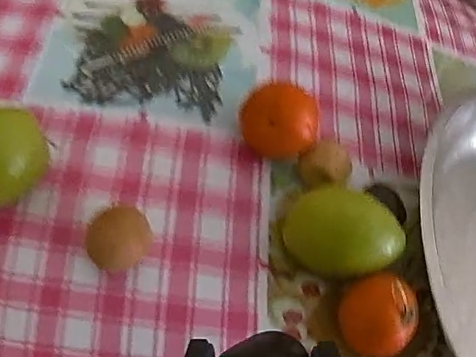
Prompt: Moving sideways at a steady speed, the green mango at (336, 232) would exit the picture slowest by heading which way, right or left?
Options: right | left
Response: left

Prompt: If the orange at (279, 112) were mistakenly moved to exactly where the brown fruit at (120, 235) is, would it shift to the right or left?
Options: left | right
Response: left

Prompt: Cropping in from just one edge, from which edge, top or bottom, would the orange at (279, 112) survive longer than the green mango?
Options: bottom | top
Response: bottom

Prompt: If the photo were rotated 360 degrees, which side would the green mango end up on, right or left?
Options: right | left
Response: right

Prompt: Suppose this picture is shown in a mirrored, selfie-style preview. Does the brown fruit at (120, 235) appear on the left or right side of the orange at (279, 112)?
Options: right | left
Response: right

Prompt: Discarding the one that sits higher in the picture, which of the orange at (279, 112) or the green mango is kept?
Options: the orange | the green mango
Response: the green mango

